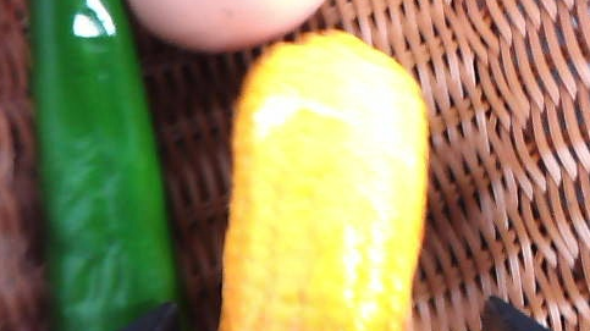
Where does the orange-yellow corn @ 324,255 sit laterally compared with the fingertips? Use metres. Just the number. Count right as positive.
-0.003
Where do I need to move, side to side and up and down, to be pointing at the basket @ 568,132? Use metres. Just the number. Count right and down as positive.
[+0.066, -0.028]
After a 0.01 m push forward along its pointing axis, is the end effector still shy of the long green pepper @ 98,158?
Yes.
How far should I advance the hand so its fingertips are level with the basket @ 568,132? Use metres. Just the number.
0.049
